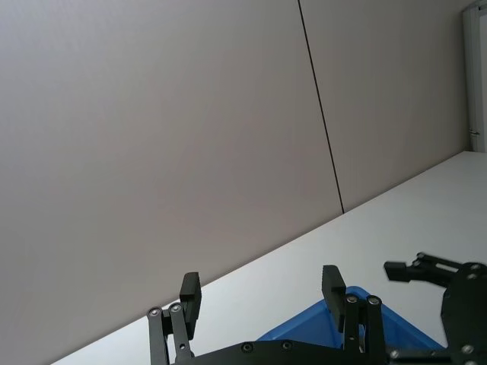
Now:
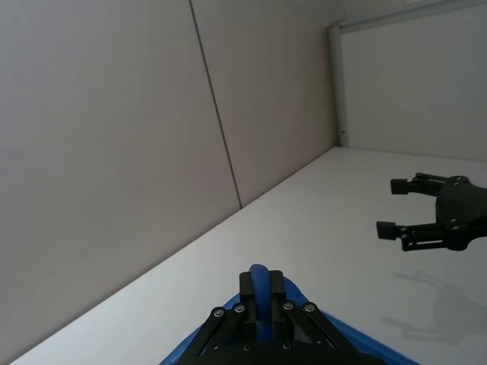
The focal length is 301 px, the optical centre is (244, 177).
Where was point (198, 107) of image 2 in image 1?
[302, 108]
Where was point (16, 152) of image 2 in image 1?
[146, 148]
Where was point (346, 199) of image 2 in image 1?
[474, 213]
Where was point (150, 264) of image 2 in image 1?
[248, 257]
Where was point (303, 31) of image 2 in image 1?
[427, 19]
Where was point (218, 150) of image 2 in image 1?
[320, 151]
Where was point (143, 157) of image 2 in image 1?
[247, 155]
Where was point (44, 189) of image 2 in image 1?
[165, 180]
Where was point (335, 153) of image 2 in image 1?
[464, 158]
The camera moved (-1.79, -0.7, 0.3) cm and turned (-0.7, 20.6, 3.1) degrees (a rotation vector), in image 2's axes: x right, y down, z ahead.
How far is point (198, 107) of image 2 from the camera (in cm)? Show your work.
Match in image 1: (302, 108)
Lens distortion: small
Without the rotation = (302, 108) rotated by (0.7, -20.6, -3.1) degrees = (189, 104)
Disparity in x = 189 - 198 = -9 px, too small to triangulate
Depth ≈ 58.3 cm
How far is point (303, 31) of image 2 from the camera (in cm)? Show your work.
Match in image 1: (427, 19)
Lens distortion: small
Without the rotation = (427, 19) rotated by (0.7, -20.6, -3.1) degrees = (294, 29)
Disparity in x = 294 - 303 = -9 px, too small to triangulate
Depth ≈ 75.4 cm
